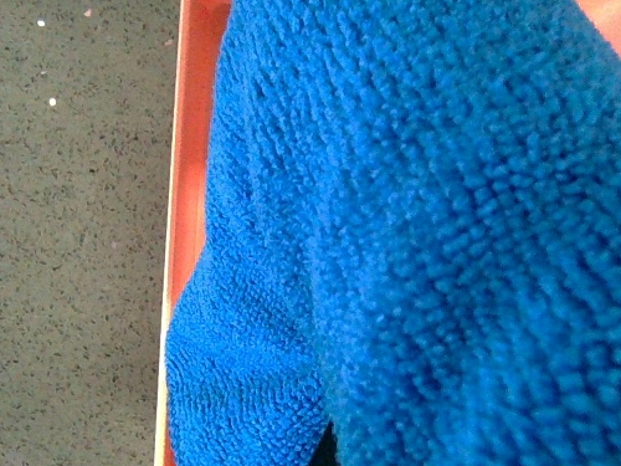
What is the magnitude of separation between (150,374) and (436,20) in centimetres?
29.7

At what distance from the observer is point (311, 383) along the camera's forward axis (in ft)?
0.296

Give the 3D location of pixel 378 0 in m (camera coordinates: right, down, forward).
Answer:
(0.009, -0.031, 0.067)

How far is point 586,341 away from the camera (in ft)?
0.163

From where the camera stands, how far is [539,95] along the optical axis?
0.061 m

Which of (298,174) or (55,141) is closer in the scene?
(298,174)

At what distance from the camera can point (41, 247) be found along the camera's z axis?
0.976ft

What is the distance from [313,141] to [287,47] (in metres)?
0.015

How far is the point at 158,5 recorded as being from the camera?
0.311 m

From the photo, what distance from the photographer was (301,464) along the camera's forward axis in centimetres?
8.8

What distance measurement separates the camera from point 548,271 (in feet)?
0.178

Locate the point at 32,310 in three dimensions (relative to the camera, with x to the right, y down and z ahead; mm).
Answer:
(-162, 45, 297)

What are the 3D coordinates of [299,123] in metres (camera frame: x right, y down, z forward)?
(-0.001, -0.016, 0.073)

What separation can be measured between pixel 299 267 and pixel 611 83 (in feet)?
0.168

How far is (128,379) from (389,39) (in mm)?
296

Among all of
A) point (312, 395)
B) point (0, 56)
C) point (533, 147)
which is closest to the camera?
point (533, 147)

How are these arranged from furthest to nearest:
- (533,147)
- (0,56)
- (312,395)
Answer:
(0,56) → (312,395) → (533,147)

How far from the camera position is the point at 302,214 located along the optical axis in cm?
7.4

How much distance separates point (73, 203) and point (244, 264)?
23.9 cm

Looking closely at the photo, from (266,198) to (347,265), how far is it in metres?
0.021

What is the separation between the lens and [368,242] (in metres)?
0.064

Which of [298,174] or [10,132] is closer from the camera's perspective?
[298,174]

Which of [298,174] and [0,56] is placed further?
[0,56]
